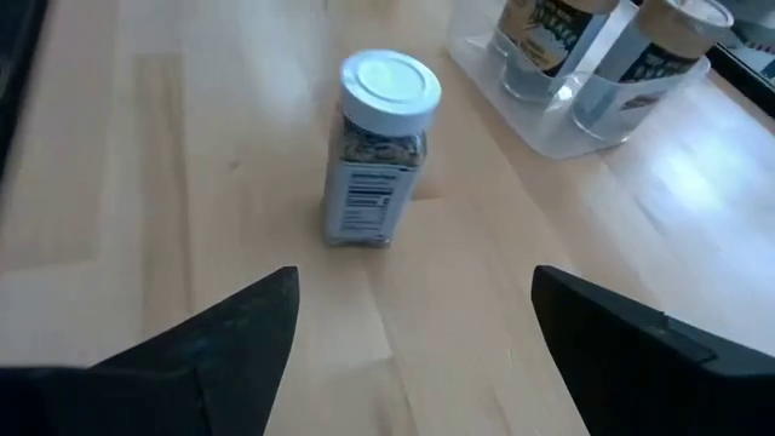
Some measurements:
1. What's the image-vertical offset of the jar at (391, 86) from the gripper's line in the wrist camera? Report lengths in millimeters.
up by 50
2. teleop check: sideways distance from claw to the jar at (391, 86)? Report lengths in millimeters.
left by 9
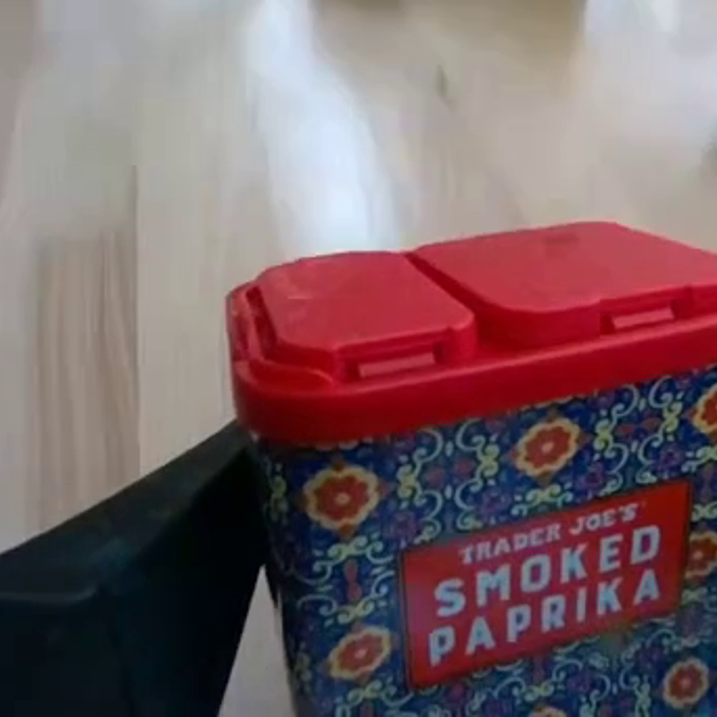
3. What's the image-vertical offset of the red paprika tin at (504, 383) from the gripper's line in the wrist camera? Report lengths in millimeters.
up by 26
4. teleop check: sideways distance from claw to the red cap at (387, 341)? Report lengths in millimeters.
left by 15
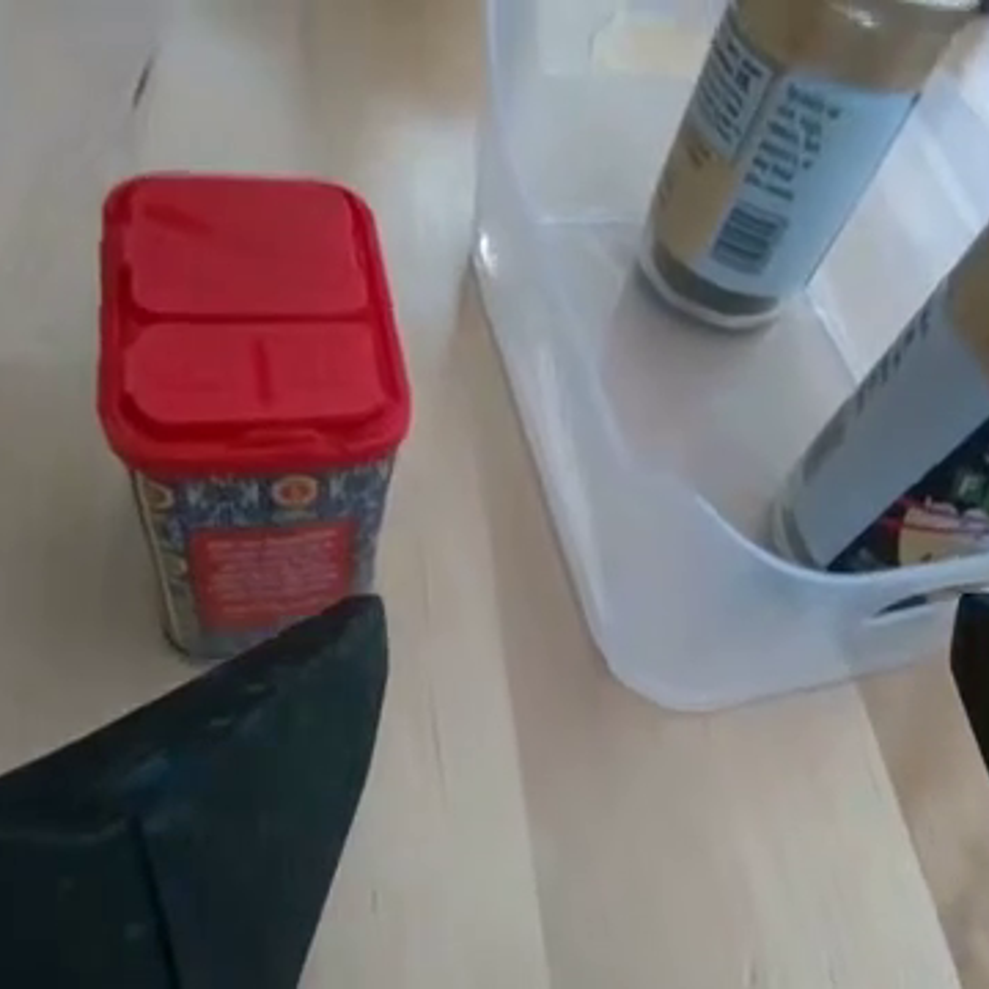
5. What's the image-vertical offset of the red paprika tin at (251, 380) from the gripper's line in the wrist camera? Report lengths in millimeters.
up by 24
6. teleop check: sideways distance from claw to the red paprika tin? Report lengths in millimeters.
left by 64
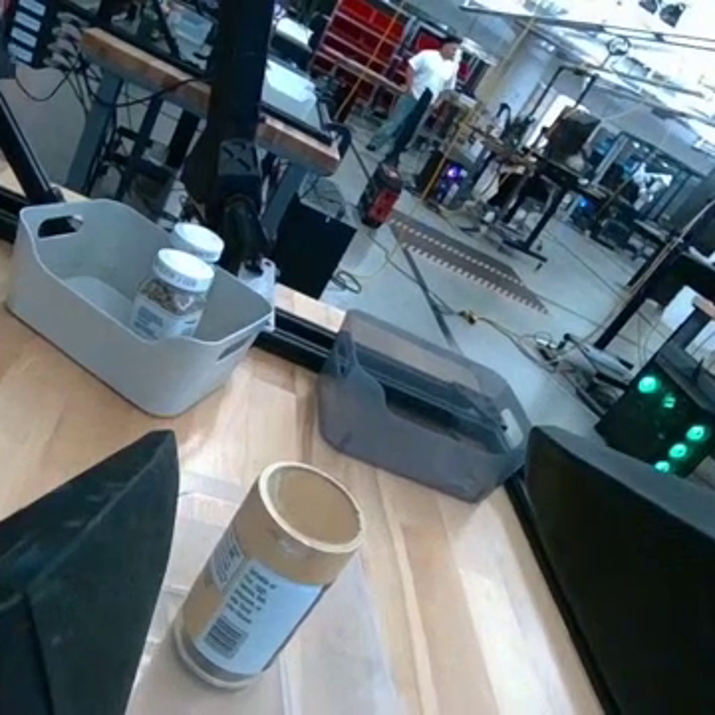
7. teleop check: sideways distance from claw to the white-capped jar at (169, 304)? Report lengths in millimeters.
left by 97
